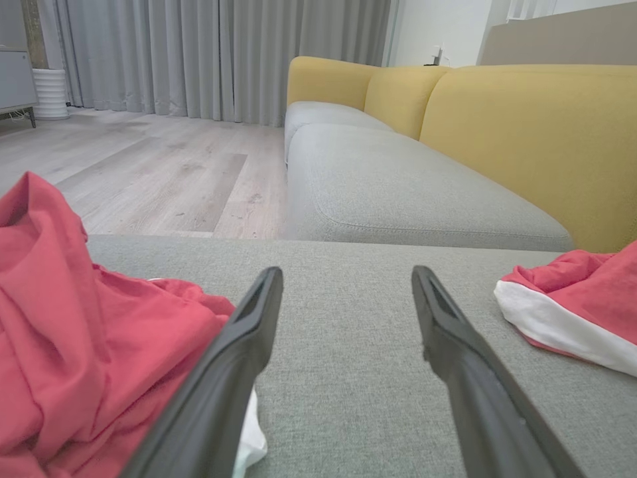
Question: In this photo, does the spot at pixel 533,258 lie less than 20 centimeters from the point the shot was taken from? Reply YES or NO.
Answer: NO

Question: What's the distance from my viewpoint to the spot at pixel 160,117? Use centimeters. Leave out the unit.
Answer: 322.2

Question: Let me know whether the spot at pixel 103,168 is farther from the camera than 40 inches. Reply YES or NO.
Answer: YES

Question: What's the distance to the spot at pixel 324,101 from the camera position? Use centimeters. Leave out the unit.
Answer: 263.9

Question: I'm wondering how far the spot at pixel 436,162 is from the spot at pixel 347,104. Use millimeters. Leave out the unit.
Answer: 1924

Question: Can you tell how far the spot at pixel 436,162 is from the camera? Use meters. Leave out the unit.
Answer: 0.915

